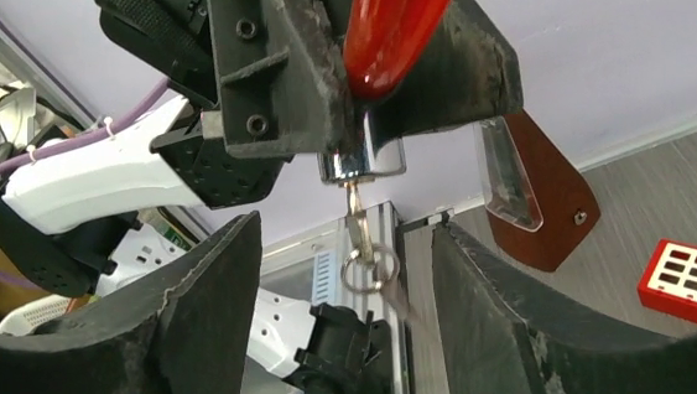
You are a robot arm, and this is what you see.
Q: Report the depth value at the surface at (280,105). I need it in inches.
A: Around 6.1 inches.
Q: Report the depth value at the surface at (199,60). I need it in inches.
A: Around 10.4 inches.
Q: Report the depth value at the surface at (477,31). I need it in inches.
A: Around 4.3 inches.
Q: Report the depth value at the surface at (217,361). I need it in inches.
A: Around 4.1 inches.
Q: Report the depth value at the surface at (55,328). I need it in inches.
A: Around 2.9 inches.
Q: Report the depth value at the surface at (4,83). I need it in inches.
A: Around 27.1 inches.
